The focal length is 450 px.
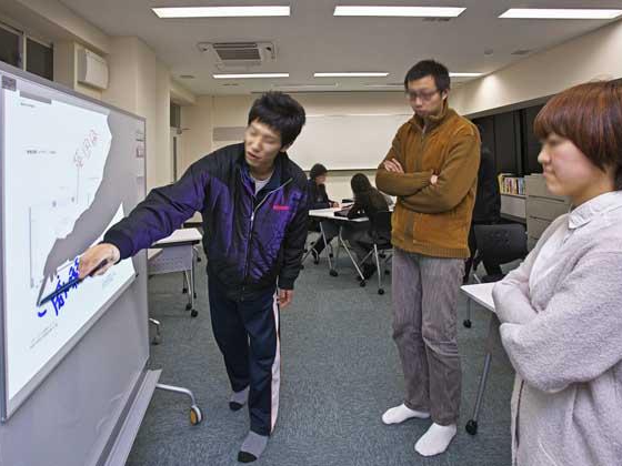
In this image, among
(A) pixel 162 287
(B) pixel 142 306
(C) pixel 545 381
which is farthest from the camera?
(A) pixel 162 287

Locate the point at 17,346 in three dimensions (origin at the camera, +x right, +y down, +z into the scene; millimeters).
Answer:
(-646, 250, 982)

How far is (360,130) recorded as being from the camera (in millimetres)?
9690

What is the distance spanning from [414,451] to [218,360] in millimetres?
1493

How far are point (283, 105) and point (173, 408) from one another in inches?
68.2

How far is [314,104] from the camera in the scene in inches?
377

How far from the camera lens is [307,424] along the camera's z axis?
7.41 ft

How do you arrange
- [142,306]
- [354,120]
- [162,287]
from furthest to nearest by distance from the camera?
[354,120] → [162,287] → [142,306]

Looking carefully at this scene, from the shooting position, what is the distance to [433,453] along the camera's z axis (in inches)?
77.6

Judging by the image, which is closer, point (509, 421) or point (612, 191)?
point (612, 191)

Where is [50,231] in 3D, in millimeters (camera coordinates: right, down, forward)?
(-660, -4, 1132)

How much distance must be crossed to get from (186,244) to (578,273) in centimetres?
328

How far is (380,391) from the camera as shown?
2.59 m

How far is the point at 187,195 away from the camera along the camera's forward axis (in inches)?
64.3

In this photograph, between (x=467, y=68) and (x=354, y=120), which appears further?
(x=354, y=120)

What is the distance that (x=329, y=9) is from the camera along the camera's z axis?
4.18 m

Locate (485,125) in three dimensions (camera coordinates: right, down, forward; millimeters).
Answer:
(3211, -1968, 8227)

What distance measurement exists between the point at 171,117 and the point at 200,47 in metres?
4.00

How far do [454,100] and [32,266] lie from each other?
924 cm

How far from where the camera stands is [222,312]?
2.05 metres

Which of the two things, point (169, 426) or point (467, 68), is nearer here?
point (169, 426)

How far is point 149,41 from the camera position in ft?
16.8

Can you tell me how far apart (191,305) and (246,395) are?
5.89 ft
